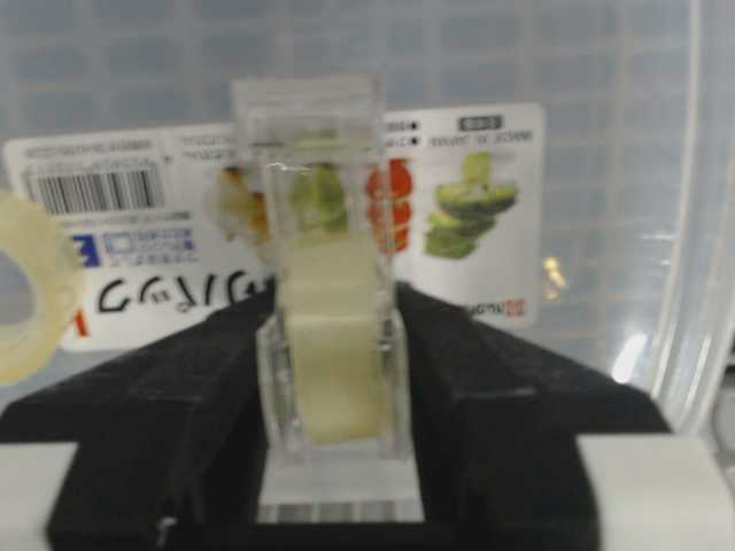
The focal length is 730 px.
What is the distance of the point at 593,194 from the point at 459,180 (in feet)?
0.096

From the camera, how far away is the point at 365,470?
0.189 metres

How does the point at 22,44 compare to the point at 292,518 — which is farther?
the point at 292,518

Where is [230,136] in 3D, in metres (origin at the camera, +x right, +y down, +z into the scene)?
(-0.026, -0.028, 0.154)

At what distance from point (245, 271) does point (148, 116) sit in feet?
0.132

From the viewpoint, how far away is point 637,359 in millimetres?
175

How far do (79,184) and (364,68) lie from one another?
0.219 ft

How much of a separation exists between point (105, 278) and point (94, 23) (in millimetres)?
57

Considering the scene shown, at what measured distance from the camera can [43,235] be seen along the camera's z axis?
0.158 metres

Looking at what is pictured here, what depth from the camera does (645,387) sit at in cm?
17.8

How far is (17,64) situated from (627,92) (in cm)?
12.5

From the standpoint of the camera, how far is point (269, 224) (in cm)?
16.3

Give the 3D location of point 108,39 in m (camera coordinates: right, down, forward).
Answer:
(-0.049, -0.047, 0.147)

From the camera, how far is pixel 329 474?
190 mm

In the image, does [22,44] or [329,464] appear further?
[329,464]

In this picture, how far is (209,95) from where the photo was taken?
0.151 meters

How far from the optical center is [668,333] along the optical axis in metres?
0.172

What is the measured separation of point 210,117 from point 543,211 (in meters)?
0.074

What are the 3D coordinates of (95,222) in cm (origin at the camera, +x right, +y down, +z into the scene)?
(-5.8, -1.1, 16.3)

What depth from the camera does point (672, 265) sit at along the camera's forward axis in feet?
0.540
